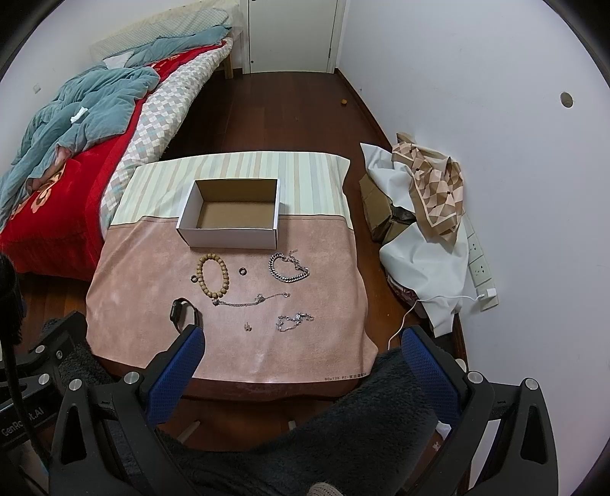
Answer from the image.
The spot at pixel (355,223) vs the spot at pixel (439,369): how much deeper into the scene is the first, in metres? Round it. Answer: 0.97 m
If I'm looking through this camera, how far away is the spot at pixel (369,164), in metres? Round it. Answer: 0.92 m
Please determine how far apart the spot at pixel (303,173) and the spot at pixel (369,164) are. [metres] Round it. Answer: 0.51 m
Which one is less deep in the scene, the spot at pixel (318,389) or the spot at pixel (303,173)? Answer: the spot at pixel (318,389)
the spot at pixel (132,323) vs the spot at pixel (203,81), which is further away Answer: the spot at pixel (203,81)
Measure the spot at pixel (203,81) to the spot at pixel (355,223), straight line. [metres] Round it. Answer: 1.14 m
